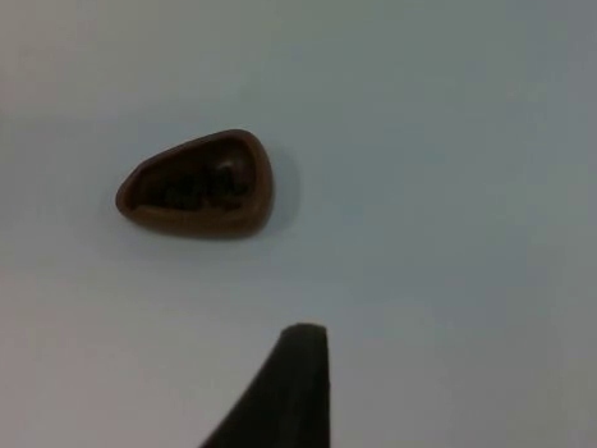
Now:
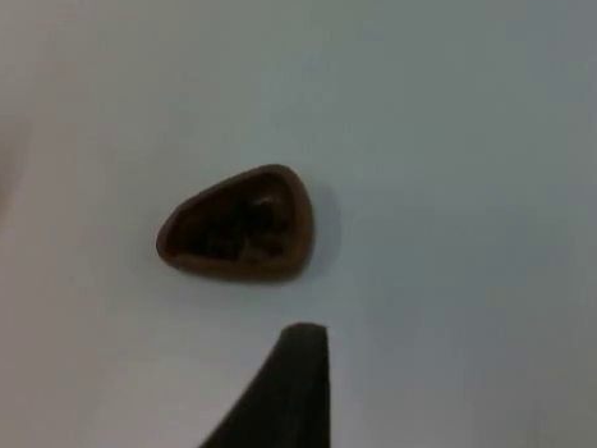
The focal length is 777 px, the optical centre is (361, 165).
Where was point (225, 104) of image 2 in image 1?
[190, 81]
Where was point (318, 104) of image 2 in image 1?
[282, 83]
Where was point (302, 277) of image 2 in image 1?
[260, 233]
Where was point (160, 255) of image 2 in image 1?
[119, 209]
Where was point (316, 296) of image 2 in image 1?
[273, 251]
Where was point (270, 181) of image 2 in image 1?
[232, 146]
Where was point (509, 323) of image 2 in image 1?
[460, 274]
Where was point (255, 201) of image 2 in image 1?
[216, 165]
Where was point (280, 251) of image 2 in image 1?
[239, 208]
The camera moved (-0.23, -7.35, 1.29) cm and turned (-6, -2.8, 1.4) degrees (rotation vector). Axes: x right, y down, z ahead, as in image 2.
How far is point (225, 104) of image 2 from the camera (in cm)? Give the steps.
Match in image 1: (190, 81)
Lens distortion: small
Without the rotation = (190, 81) rotated by (6, 2.8, -1.4) degrees = (224, 2)
Shift in y = 2 − 104 = -102 px
Pixels from centre = 2 − 165 = -163 px
Depth = (focal length × move down − pixels from centre × move ahead) ÷ shift = (777 × (-7.35) − (-163) × 1.29) ÷ (-102) = (-5710.95 − (-210.27)) ÷ (-102) = -5500.68 ÷ (-102) = 53.9 cm
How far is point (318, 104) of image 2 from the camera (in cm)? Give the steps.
Match in image 1: (282, 83)
Lens distortion: small
Without the rotation = (282, 83) rotated by (6, 2.8, -1.4) degrees = (316, 2)
Shift in y = 2 − 104 = -102 px
Pixels from centre = 2 − 165 = -163 px
Depth = (focal length × move down − pixels from centre × move ahead) ÷ shift = (777 × (-7.35) − (-163) × 1.29) ÷ (-102) = (-5710.95 − (-210.27)) ÷ (-102) = -5500.68 ÷ (-102) = 53.9 cm
